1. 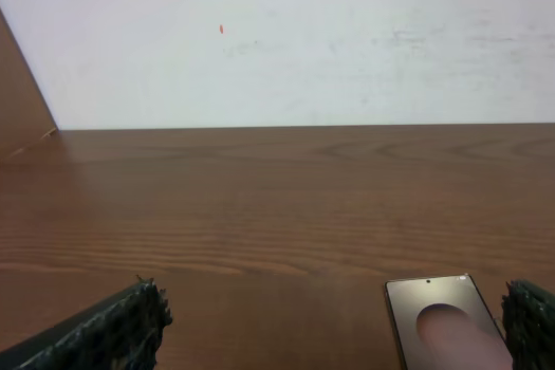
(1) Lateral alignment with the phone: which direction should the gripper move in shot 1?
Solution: Right.
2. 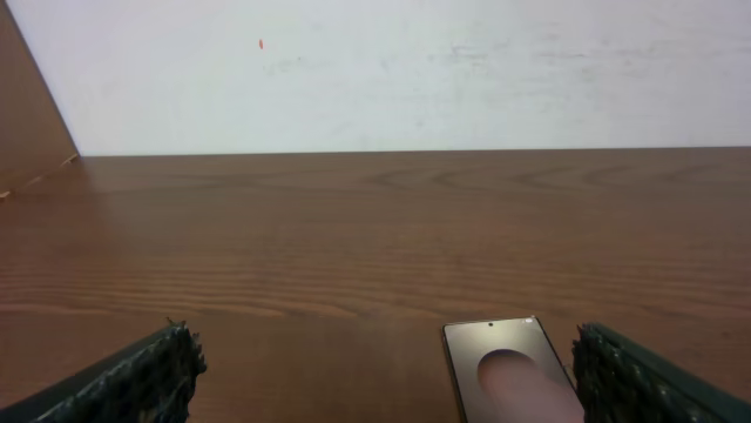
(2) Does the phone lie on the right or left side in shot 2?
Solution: Right.
